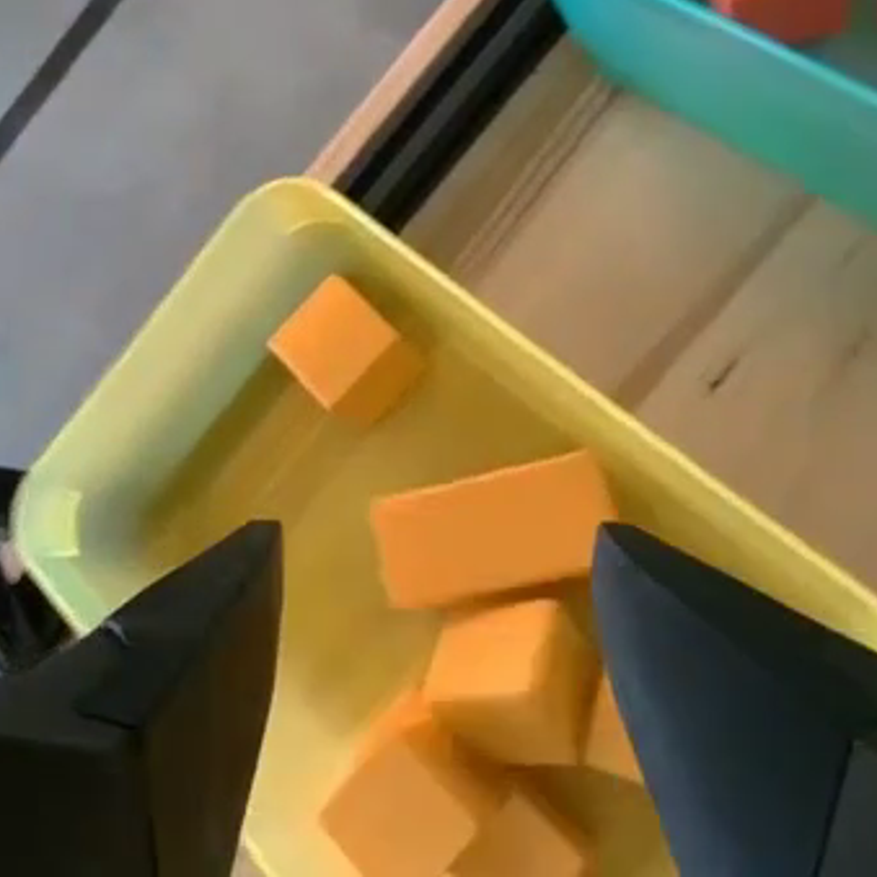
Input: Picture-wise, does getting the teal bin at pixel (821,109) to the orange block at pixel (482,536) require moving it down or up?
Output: Down.
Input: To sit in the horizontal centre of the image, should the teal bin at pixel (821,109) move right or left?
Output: Left.
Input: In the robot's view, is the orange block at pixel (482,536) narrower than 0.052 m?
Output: Yes.
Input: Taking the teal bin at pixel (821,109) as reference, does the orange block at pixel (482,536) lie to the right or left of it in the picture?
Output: Left.
